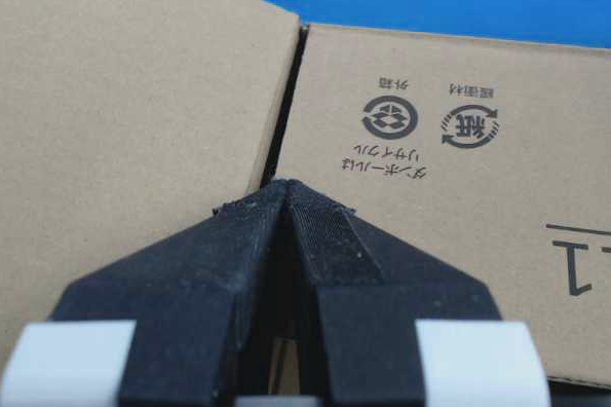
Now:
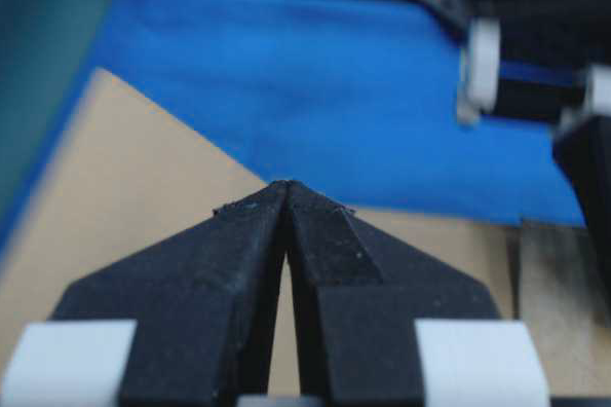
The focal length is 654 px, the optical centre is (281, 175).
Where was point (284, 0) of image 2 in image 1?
out of view
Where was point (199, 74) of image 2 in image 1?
out of view
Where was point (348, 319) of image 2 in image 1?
on the gripper
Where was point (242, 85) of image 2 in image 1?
out of view
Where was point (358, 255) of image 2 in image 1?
on the gripper
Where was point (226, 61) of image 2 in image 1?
out of view
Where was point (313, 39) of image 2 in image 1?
out of view
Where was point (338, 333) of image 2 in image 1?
on the gripper
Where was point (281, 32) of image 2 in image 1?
out of view
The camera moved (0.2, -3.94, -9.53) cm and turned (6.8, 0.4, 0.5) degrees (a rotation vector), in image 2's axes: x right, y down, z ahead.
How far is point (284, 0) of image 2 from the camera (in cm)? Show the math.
Same point in image 1: out of view, so can't triangulate
Depth by eye: about 56.3 cm
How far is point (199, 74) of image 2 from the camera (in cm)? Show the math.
Same point in image 1: out of view, so can't triangulate
Depth by eye: about 53.3 cm
